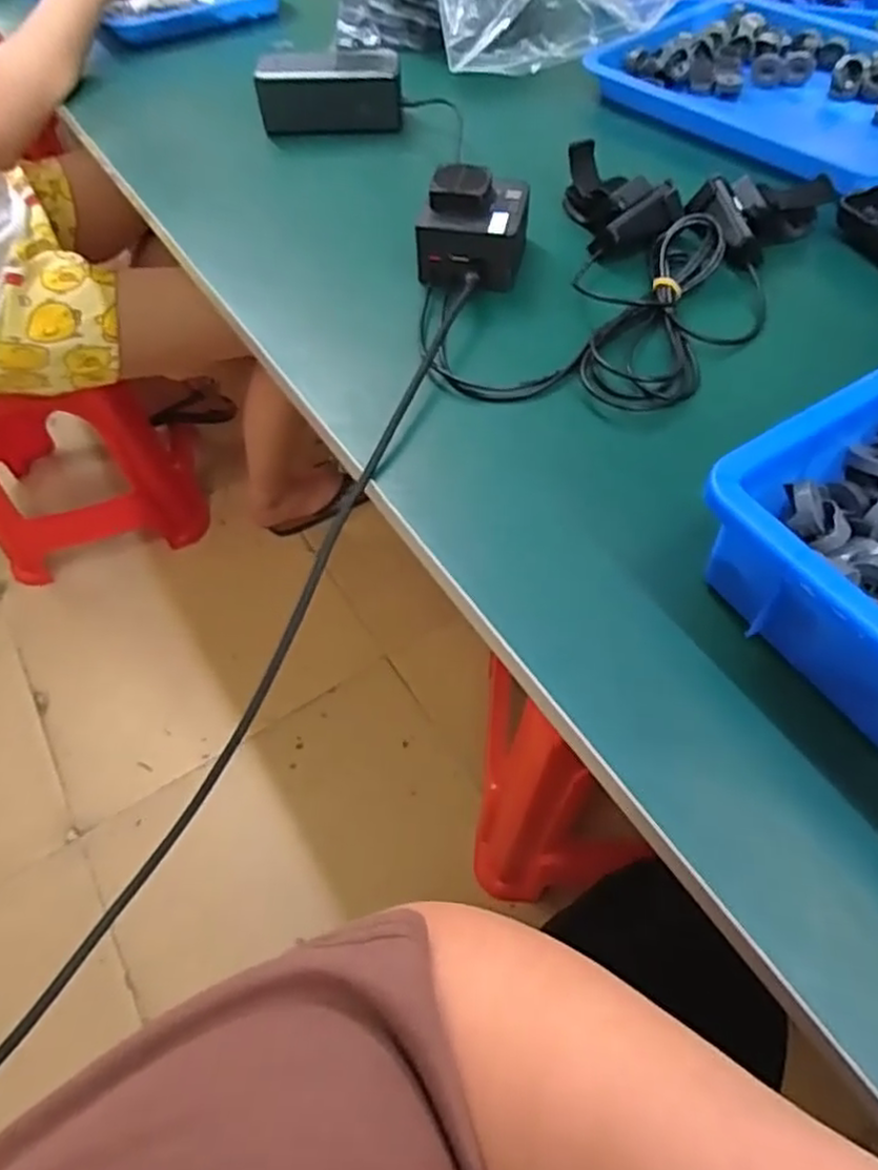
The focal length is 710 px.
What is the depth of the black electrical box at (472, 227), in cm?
51.6
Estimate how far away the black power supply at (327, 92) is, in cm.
66.2
